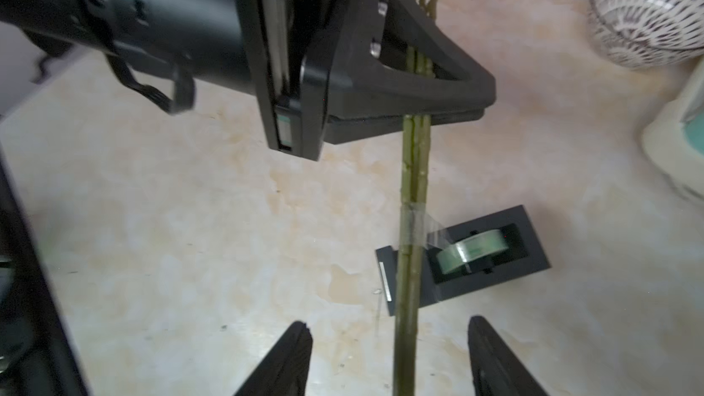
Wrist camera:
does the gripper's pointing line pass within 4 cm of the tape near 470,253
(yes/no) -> No.
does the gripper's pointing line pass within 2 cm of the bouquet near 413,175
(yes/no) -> No.
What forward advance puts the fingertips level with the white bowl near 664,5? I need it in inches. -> 10.6 in.
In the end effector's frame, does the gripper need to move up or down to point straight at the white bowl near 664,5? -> Up.
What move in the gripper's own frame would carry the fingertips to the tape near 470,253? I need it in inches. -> Right by 2.1 in; down by 1.5 in; forward by 3.2 in.
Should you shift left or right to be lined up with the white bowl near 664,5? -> Right.
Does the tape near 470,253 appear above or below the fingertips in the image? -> Above.
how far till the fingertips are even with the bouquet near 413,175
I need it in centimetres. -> 4.7 cm.
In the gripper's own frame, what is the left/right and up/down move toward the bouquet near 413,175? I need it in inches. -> Right by 0.4 in; up by 1.3 in.
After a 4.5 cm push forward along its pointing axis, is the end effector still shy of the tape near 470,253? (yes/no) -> Yes.
